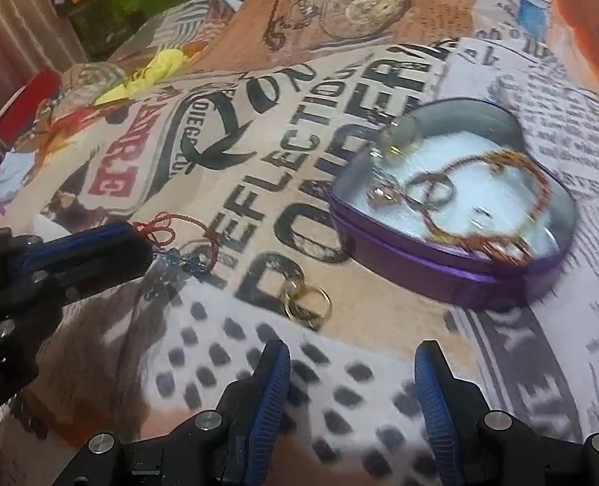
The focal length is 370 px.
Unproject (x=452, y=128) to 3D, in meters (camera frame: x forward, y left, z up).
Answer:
(0.166, -0.075, 0.058)

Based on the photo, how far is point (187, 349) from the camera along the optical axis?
14.1cm

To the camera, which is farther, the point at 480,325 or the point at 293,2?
the point at 293,2

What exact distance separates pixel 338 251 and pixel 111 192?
0.18 metres

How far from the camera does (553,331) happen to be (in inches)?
4.46

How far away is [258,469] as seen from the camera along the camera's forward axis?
71mm

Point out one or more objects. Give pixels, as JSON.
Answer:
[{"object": "copper-coloured bracelet", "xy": [513, 202]}]

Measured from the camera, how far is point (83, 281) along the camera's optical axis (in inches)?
4.54

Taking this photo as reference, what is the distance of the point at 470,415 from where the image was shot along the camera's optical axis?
0.07m

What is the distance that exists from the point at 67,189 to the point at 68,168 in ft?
0.11

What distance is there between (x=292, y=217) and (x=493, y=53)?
26.4 cm

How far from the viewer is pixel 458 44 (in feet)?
0.90

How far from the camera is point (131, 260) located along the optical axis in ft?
0.44

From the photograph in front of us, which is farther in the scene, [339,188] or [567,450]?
[339,188]

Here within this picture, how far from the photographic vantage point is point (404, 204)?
0.457 feet

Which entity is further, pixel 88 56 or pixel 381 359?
pixel 88 56

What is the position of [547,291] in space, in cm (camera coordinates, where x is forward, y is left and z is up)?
(12.3, -9.9, -1.9)

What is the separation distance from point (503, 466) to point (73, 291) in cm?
13.6
